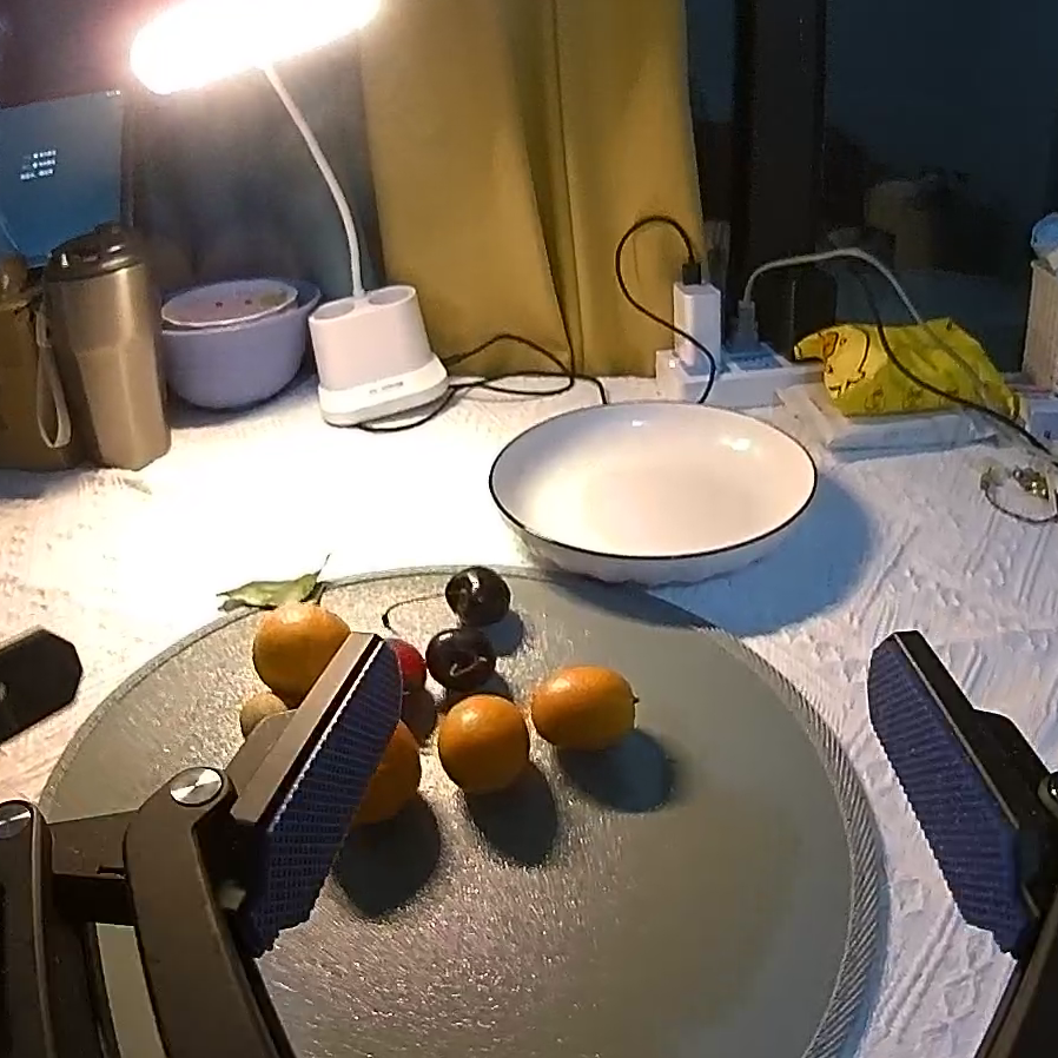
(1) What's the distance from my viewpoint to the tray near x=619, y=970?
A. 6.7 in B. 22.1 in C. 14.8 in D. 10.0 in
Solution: A
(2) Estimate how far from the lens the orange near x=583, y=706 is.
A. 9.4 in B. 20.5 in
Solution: A
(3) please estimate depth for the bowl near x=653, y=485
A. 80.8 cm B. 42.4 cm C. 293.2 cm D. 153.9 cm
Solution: B
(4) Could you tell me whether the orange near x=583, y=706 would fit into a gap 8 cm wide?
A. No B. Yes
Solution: B
